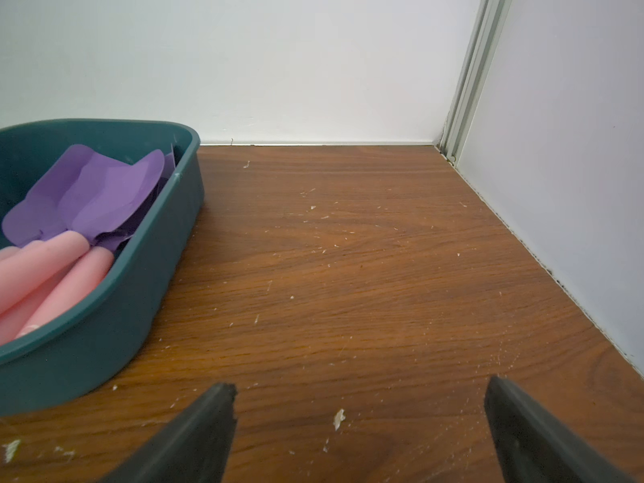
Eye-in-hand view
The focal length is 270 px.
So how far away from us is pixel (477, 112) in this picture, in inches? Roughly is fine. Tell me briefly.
Looks like 17 in.
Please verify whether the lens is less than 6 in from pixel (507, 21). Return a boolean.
false
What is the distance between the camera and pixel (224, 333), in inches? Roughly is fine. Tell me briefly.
I'd estimate 8 in.
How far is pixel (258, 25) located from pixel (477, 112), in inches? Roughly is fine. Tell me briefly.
Straight line: 14 in.
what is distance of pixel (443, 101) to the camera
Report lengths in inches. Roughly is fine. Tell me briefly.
The depth is 18 in.
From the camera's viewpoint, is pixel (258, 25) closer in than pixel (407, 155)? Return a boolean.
true
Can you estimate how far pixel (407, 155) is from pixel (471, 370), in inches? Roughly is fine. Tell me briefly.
Estimated: 14 in.
